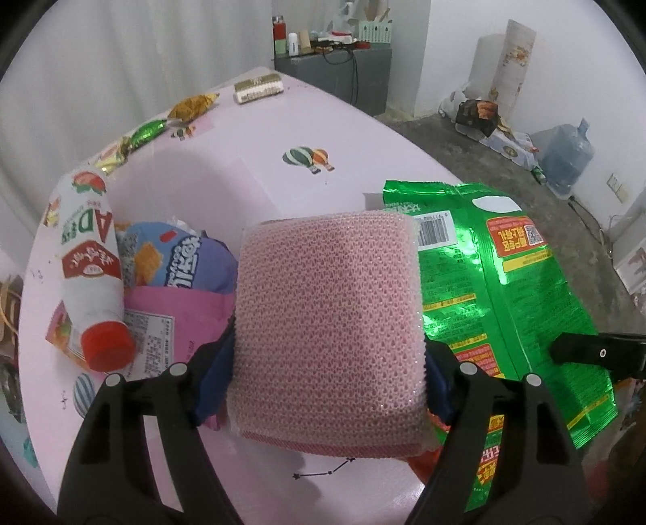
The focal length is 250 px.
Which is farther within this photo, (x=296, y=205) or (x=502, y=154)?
(x=502, y=154)

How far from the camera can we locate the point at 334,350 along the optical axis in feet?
0.267

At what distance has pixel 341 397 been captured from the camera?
2.90 inches

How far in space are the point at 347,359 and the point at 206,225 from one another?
16.1 cm

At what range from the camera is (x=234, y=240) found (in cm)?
17.6

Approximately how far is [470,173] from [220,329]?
45.21 inches

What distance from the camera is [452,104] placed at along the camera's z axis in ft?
3.757

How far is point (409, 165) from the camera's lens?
0.219m

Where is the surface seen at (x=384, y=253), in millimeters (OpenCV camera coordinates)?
(23, -2, 94)

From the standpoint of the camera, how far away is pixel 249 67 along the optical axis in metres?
0.739

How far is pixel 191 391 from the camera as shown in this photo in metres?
0.063

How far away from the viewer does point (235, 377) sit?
87 millimetres

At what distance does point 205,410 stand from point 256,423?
0.024 meters

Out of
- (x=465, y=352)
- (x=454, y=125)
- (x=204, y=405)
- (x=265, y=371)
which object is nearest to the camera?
(x=204, y=405)

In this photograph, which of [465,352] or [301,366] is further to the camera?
[465,352]

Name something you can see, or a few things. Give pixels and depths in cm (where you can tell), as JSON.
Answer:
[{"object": "white drink bottle", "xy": [89, 263]}, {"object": "pink mesh sponge", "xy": [329, 319]}, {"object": "pink table", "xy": [250, 162], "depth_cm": 22.7}, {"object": "gold-and-white packet", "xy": [259, 89], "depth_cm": 30.2}, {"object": "blue-purple snack pack", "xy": [178, 259], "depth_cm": 14.8}, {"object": "pink wrapper", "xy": [170, 323], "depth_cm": 13.1}]

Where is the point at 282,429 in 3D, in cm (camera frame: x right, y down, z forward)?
(-1.5, 6.4, 7.5)

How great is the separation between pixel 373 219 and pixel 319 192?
4.19 inches
